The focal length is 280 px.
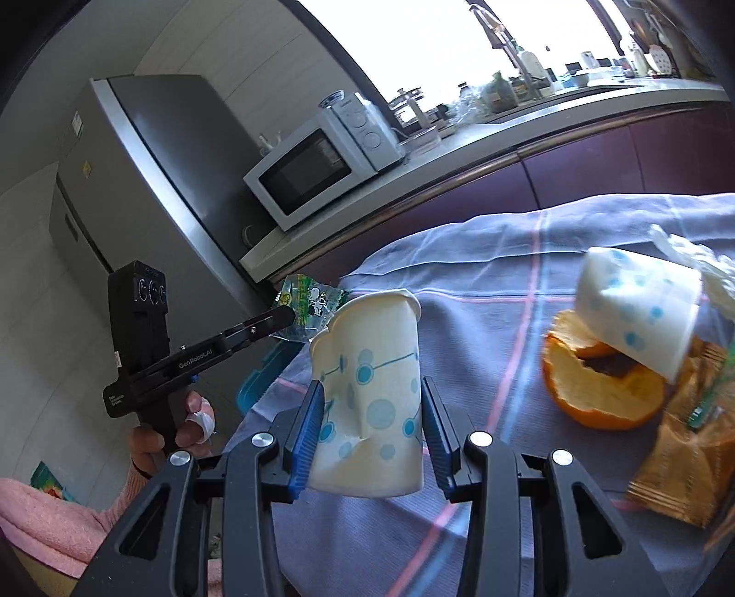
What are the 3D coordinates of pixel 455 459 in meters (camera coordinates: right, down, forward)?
(0.025, 0.040, 0.070)

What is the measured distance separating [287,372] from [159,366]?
20.0 centimetres

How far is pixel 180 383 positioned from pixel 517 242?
0.317 meters

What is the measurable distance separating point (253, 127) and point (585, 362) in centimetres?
135.2

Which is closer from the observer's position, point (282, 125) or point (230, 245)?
point (230, 245)

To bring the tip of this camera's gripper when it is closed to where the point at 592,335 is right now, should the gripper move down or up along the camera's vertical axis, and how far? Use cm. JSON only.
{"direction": "up", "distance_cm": 2.7}

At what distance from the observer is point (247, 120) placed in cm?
93.3

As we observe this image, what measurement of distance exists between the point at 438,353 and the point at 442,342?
0.034 ft

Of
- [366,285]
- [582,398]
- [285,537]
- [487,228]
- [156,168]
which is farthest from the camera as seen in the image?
[156,168]

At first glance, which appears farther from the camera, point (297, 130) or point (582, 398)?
point (297, 130)

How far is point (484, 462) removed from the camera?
65mm

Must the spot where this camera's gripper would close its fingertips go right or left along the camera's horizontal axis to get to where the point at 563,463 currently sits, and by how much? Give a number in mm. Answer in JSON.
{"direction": "right", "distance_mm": 54}

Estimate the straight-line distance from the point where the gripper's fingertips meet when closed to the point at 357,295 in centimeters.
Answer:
23.2

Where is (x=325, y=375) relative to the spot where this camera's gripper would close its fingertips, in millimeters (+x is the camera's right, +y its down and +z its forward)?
(-19, -13, -15)

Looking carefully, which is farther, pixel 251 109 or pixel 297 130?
pixel 251 109

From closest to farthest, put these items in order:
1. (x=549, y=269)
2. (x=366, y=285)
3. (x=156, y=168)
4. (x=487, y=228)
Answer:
(x=549, y=269)
(x=487, y=228)
(x=366, y=285)
(x=156, y=168)

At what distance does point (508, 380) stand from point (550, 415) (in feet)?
0.132

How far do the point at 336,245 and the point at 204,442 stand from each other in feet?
1.748

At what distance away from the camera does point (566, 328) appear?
0.471 feet

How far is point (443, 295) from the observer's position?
0.264m

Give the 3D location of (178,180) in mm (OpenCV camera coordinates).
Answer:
(-561, -407, 616)

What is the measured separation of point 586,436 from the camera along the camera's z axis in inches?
4.14

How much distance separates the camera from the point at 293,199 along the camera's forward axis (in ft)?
2.634

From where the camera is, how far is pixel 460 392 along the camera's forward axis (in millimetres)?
179

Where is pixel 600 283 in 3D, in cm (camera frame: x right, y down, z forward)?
(11.9, -1.8, 10.7)

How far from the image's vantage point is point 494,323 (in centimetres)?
20.9

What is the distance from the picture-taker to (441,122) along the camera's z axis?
808 mm
